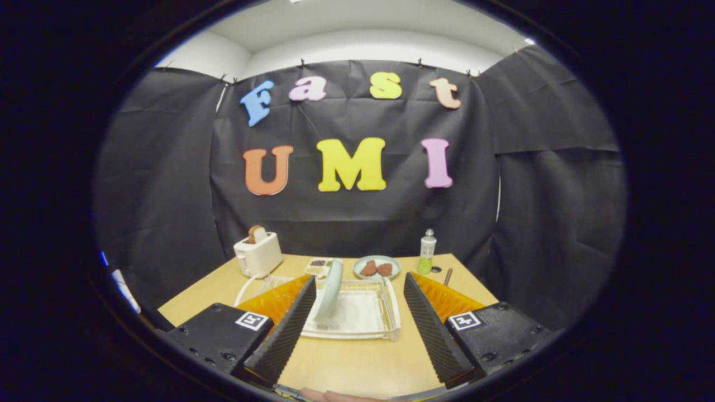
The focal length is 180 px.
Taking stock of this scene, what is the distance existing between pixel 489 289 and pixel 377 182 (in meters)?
1.099

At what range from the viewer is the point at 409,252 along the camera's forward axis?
0.959 meters

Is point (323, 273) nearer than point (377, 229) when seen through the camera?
Yes

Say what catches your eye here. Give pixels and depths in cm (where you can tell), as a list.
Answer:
- white plastic dish rack (385, 312): 42.0 cm
- small tray (319, 267): 70.6 cm
- white toaster (258, 254): 57.8 cm
- pale green round plate (330, 291)
- rectangular tabletop (347, 366)

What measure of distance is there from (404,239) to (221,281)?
93.0 centimetres

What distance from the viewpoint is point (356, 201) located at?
899mm

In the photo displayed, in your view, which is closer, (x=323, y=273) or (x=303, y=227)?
(x=323, y=273)

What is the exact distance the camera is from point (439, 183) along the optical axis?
35.39 inches

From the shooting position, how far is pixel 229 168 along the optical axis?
0.806 m

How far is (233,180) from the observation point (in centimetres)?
82.3

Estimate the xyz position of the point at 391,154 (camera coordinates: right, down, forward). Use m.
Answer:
(0.147, -0.299, 0.865)

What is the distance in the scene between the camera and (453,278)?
0.574 m

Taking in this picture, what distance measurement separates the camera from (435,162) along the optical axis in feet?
2.882

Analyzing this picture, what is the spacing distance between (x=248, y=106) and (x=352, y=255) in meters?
1.194

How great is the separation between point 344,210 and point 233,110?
3.398 ft

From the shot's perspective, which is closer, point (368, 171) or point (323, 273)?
point (323, 273)

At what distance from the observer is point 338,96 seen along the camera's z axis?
0.785 meters

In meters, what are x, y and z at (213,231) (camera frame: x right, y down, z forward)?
(-0.908, 0.180, 0.794)
